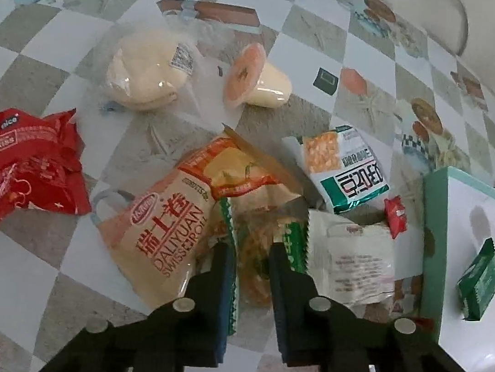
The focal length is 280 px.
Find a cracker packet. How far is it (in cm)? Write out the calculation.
Pixel: (338, 161)
Edges: (319, 134), (364, 202)
Size in the image = sqrt((364 - 319)^2 + (202 - 134)^2) = 82 px
Actual size ≈ 5.3 cm
Distance from the camera = focal length * actual size / size in the image = 280 * 5.3 / 82 = 18.1 cm
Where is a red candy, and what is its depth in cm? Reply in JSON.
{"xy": [18, 159], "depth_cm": 10.8}
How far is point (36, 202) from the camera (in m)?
0.13
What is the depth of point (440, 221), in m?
0.19
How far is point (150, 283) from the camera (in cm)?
12.1
